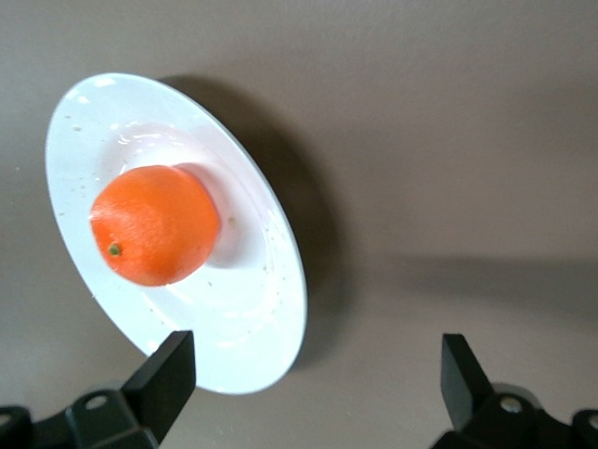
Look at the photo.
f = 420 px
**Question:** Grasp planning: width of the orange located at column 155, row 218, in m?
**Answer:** 0.069

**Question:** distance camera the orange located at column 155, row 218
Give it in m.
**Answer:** 0.235

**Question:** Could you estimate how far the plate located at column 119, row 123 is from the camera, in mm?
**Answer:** 269

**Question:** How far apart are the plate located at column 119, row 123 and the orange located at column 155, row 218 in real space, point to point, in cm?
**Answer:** 7.9

